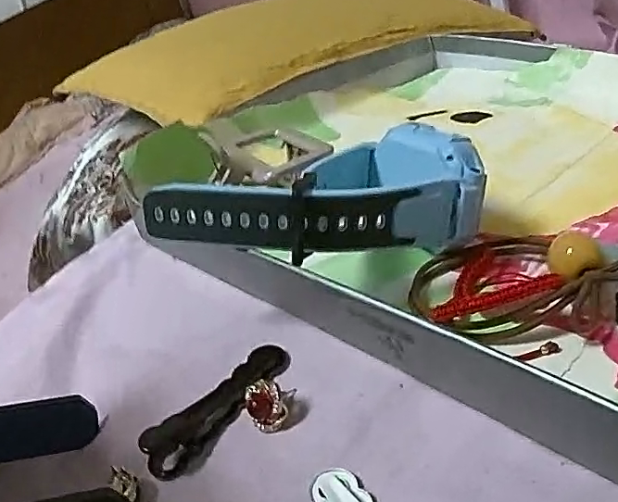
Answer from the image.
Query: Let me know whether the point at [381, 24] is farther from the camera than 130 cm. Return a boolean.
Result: false
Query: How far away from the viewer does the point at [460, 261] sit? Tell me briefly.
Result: Looks like 20 cm.
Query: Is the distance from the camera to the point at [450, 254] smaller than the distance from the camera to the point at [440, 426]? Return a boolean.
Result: false
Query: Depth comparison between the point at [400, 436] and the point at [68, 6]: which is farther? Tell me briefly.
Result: The point at [68, 6] is deeper.
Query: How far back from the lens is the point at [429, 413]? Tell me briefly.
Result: About 15 cm.
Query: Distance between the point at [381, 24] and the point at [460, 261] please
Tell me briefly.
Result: Straight line: 58 cm.
